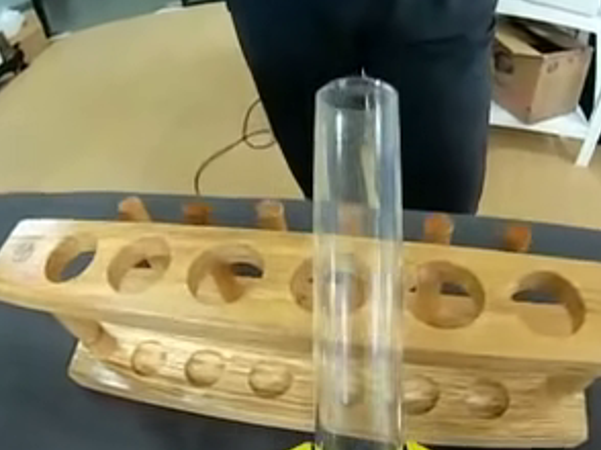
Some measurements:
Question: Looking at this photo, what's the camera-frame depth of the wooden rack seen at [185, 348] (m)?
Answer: 0.181 meters

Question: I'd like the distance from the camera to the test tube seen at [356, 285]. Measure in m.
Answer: 0.096 meters

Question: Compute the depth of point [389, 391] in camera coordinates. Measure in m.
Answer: 0.090 meters

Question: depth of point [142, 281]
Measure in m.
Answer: 0.124 meters

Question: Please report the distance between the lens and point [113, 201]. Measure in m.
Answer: 0.281 meters

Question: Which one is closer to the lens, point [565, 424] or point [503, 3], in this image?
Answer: point [565, 424]

